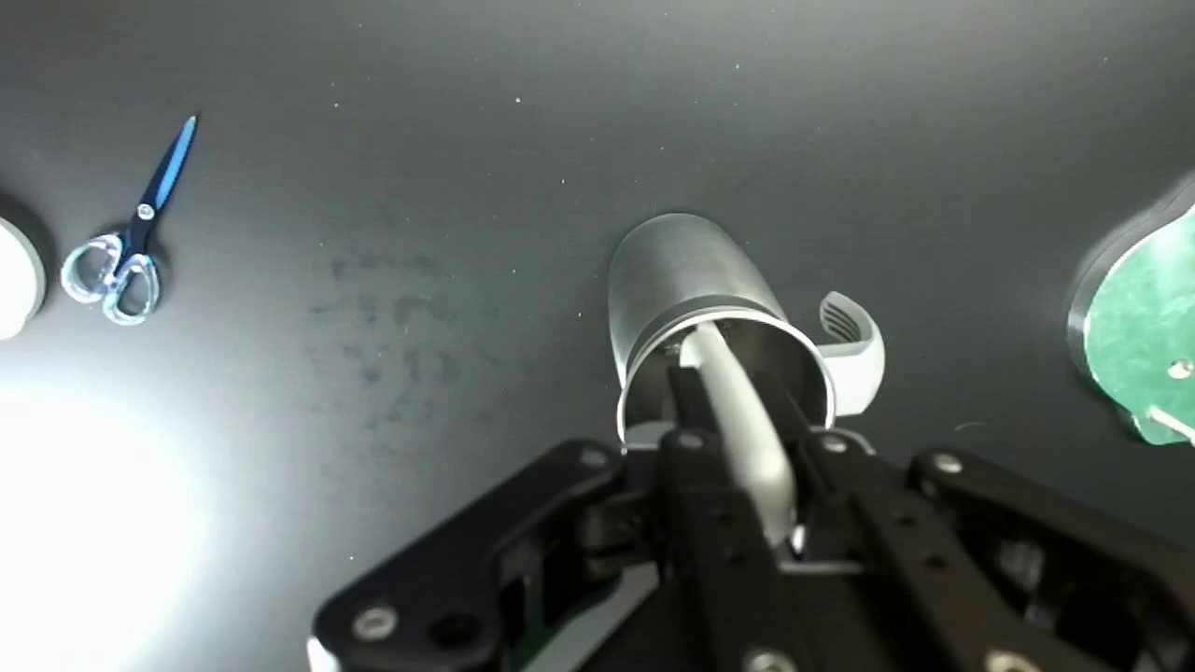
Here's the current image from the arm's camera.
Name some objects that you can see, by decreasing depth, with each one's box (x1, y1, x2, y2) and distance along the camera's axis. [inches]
1. white round lid: [0, 217, 46, 340]; 19.3 in
2. blue scissors: [61, 115, 197, 326]; 19.2 in
3. green plastic object: [1068, 175, 1195, 445]; 18.6 in

